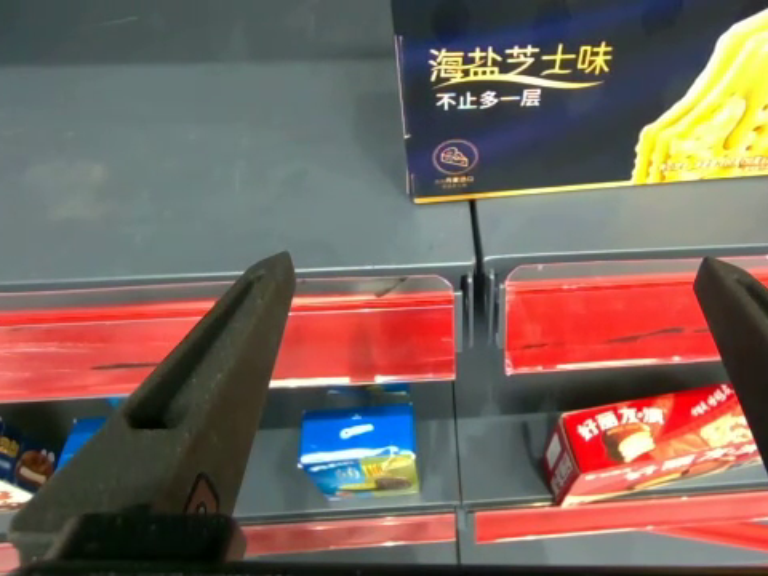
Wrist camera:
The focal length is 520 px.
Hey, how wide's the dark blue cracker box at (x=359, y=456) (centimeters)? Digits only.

9.7

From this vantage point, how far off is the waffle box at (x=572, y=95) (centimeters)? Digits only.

17.6

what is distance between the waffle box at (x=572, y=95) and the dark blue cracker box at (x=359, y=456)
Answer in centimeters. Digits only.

35.1

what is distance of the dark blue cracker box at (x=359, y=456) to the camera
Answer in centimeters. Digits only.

43.2

